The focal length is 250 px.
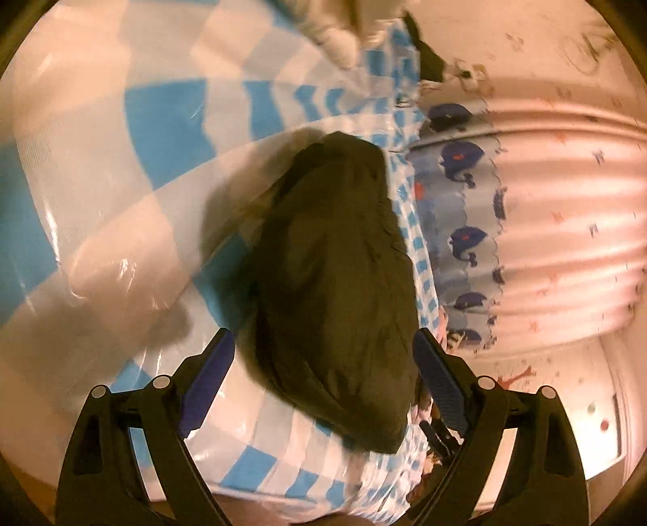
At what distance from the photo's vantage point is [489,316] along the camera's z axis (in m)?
1.397

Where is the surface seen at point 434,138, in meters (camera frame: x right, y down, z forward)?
(0.490, -0.545, 0.901)

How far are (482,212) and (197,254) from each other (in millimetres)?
1276

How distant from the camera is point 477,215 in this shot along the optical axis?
1.051 m

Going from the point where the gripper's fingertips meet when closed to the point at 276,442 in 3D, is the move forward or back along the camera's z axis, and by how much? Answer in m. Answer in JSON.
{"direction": "forward", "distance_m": 0.032}

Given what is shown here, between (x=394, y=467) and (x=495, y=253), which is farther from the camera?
(x=495, y=253)

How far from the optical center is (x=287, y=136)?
0.224m

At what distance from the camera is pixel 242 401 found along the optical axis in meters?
0.141

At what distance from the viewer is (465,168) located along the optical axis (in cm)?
95.6

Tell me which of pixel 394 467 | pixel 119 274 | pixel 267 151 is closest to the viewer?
pixel 119 274

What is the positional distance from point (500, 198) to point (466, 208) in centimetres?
19.4

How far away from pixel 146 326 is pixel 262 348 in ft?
0.294

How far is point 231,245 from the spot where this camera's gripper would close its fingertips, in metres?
0.077

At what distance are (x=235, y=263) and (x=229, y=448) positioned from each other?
0.402ft

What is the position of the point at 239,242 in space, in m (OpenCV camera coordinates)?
(-0.055, -0.015, 0.160)

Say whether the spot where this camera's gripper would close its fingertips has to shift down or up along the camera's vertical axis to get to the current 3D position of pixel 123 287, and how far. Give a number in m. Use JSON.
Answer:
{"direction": "up", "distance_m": 0.025}

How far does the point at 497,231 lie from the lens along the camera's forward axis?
3.459ft

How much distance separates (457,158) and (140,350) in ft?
3.980

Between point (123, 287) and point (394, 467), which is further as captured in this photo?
point (394, 467)

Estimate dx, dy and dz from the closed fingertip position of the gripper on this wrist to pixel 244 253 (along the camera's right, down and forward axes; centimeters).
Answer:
(-5.2, -4.2, 3.5)

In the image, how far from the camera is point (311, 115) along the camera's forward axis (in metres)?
0.275

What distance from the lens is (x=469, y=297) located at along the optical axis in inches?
50.90

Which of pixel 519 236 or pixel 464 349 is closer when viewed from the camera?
pixel 519 236

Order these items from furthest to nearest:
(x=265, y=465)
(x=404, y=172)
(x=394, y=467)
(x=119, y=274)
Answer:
(x=404, y=172), (x=394, y=467), (x=265, y=465), (x=119, y=274)

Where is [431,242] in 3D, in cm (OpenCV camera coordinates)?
(58.5, -11.8, 124.0)

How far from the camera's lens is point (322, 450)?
0.224 m

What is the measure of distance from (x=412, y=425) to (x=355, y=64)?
115.2 cm
